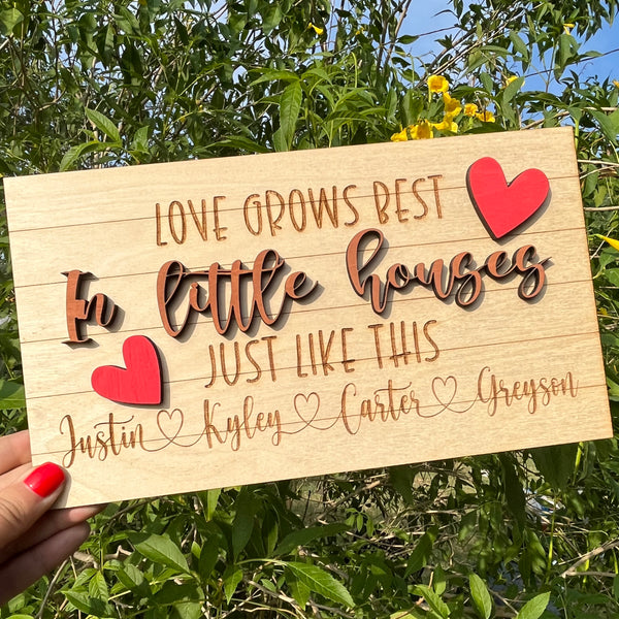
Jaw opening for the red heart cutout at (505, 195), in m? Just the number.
0.034
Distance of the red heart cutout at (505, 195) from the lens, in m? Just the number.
0.386
